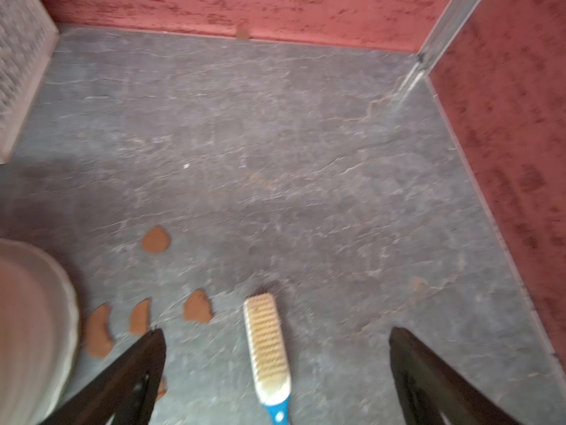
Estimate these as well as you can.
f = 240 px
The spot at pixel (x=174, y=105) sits 37.4 centimeters from the camera.
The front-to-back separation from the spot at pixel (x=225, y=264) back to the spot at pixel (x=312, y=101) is 13.1 centimeters.
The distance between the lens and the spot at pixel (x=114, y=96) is 36.5 centimeters.
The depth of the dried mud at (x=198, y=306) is 26.4 centimeters.
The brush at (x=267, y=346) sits 23.5 centimeters from the camera.
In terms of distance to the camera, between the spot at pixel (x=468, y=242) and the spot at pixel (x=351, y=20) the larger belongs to the spot at pixel (x=351, y=20).
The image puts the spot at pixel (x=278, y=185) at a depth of 34.2 centimeters.
